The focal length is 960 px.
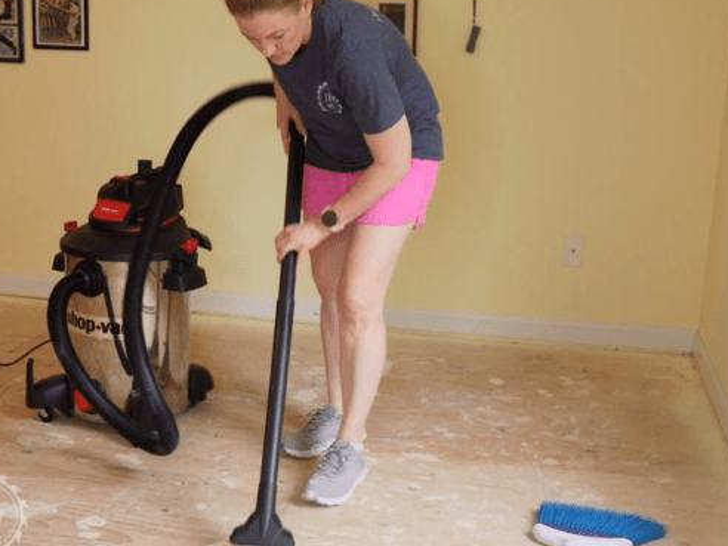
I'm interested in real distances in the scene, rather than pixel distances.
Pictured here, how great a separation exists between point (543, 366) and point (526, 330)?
10.6 inches

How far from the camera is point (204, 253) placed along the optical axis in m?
3.35

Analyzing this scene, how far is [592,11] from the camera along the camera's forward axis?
3.00 m

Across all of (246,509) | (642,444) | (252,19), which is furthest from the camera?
(642,444)

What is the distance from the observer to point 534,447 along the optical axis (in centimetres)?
238

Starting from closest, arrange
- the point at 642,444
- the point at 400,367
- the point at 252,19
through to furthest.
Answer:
the point at 252,19 < the point at 642,444 < the point at 400,367

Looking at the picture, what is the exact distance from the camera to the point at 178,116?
3.29 m

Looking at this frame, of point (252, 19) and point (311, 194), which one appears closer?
point (252, 19)

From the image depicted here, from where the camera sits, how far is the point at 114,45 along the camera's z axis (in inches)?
129

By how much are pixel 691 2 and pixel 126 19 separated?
183 centimetres

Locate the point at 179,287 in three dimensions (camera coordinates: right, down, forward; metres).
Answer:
(-0.44, 0.04, 2.30)

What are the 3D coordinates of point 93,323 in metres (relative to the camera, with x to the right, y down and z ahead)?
(-0.65, 0.12, 2.31)

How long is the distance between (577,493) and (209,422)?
942 millimetres

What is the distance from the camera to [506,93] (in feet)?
10.1

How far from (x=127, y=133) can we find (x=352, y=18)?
70.6 inches

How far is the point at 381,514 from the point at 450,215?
4.58ft

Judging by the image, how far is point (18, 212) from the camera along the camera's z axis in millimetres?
3473

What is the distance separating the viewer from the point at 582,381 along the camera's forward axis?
113 inches

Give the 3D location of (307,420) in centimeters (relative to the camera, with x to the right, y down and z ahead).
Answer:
(-15, 39, 251)

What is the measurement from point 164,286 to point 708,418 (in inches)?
59.0

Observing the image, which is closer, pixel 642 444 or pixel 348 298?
pixel 348 298

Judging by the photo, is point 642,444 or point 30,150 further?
point 30,150

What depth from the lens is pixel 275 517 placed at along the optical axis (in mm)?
1813
